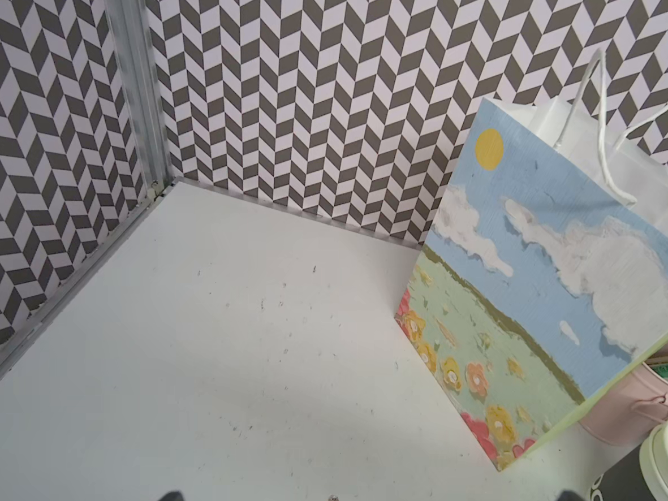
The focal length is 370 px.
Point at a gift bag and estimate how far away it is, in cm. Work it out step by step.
Pixel: (578, 255)
Endpoints: (463, 150), (642, 360)
Apparent size = sqrt((642 - 463)^2 + (360 - 150)^2) = 276 px
Physical size: about 20.5 cm
Distance = focal length * physical size / apparent size = 370 * 20.5 / 276 = 27.5 cm
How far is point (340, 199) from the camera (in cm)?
60.6
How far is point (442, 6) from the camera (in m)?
0.430
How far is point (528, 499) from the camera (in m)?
0.390
